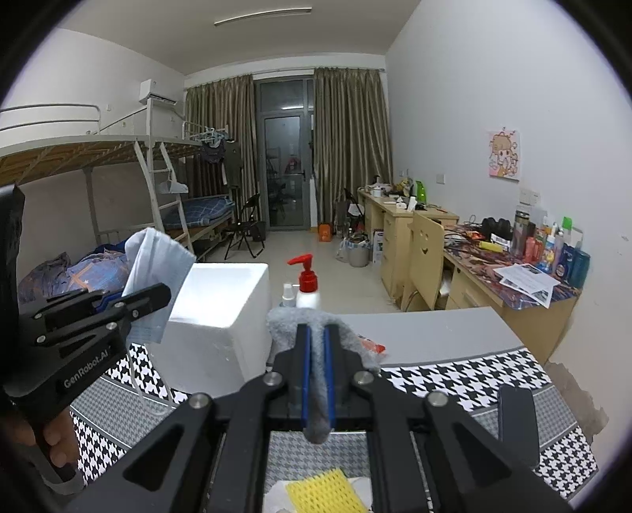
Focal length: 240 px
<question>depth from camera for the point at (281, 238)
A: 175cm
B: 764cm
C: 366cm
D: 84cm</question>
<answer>C</answer>
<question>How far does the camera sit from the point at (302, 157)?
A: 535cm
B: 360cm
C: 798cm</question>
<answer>B</answer>
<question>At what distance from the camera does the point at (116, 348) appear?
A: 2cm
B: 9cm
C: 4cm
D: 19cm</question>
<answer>B</answer>
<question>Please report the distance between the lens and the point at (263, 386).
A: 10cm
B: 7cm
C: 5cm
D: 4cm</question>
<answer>B</answer>
